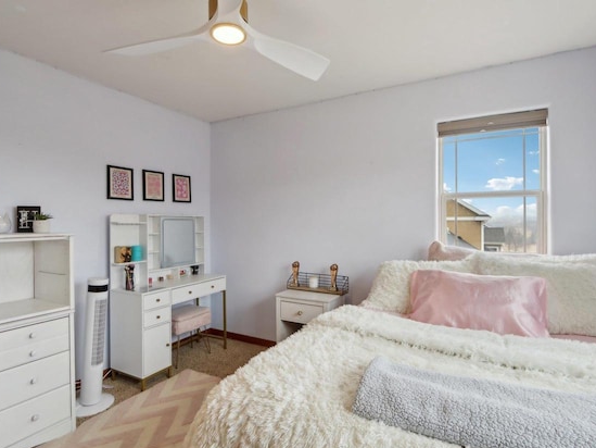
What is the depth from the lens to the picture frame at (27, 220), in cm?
224.0
